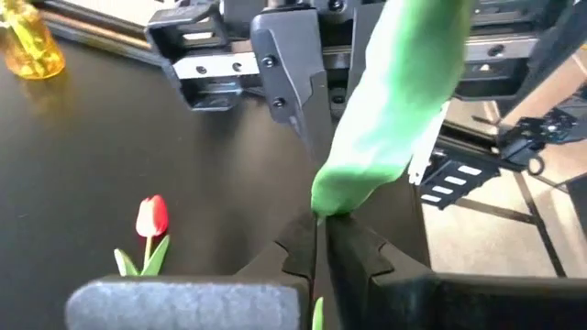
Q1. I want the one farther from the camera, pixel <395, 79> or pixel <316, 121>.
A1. It would be pixel <316, 121>.

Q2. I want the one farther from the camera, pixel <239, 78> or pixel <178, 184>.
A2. It would be pixel <178, 184>.

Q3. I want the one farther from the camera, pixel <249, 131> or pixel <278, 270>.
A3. It would be pixel <249, 131>.

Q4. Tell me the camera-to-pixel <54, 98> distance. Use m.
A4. I'd estimate 0.428 metres.

